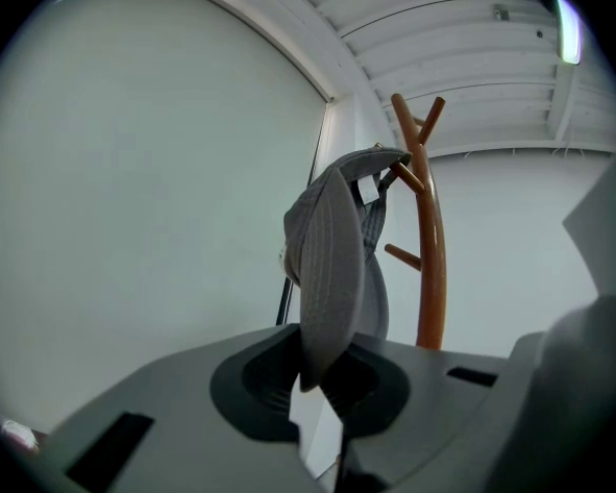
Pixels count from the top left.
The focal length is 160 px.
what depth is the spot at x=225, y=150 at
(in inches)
17.4 inches

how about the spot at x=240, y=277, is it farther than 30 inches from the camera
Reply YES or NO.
NO

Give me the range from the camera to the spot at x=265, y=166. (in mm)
563 millimetres

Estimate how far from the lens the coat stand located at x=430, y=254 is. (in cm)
16.7 centimetres

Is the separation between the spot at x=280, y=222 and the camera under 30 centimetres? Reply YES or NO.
NO

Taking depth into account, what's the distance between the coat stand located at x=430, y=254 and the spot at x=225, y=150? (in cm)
60.5 centimetres

